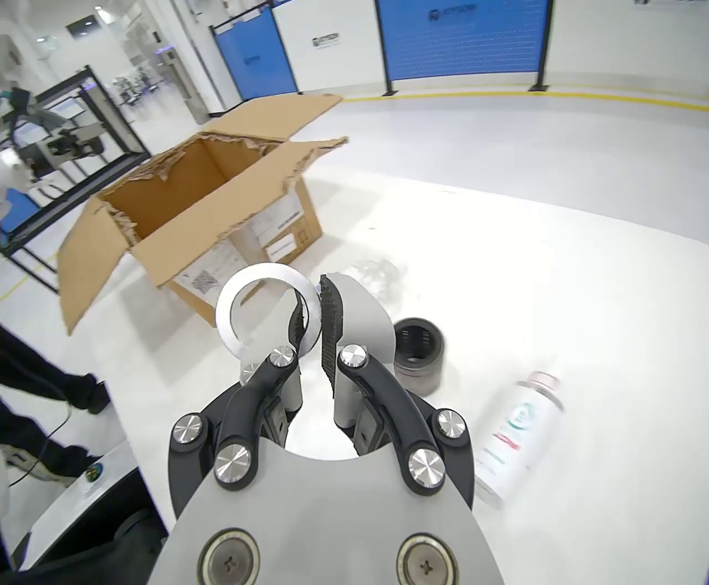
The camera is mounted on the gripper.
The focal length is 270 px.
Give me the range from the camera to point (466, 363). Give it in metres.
0.271
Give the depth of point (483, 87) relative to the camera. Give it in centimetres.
224.9
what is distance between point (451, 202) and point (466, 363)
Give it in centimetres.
27.5
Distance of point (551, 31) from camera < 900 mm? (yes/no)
no
